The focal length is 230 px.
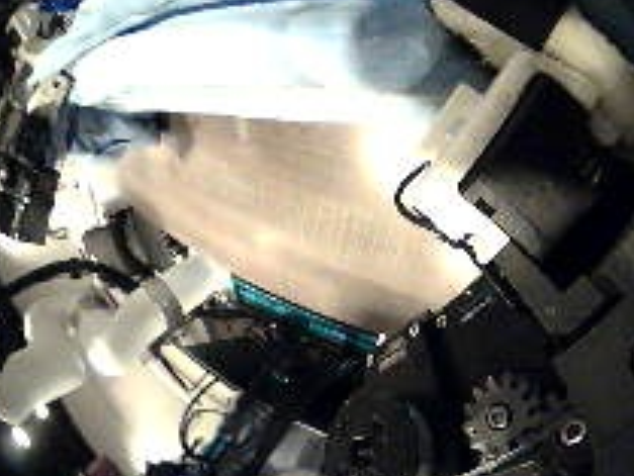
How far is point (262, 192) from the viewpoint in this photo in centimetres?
22.7

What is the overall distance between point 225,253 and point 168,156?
16.0cm

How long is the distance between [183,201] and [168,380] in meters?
3.893

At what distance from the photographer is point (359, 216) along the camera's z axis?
190mm

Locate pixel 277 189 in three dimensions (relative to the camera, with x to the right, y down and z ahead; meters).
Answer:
(-0.039, -0.046, 0.216)

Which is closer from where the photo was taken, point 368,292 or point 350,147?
point 350,147

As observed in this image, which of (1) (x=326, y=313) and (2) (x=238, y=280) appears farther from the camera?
(2) (x=238, y=280)

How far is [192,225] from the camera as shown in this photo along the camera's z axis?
32.3 cm

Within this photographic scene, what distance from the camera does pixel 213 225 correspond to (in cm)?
29.5

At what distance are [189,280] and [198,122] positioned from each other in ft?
1.060

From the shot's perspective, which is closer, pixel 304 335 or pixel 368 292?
pixel 368 292

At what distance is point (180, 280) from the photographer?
0.424 m

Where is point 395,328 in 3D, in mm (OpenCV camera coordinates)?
(83, 101, 235)

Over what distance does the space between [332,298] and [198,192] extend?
21.3 centimetres

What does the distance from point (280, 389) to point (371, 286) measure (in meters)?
0.317

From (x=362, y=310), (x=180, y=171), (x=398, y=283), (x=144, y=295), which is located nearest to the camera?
(x=398, y=283)

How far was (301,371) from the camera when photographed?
1.432 ft

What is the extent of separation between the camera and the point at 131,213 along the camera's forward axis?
1301mm

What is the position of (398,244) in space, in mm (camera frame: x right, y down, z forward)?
(68, 6, 185)

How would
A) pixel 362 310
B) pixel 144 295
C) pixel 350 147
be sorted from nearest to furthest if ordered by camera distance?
pixel 350 147 → pixel 362 310 → pixel 144 295

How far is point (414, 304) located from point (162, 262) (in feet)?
5.287

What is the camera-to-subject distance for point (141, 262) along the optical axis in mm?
1501

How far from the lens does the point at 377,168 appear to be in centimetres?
16.2
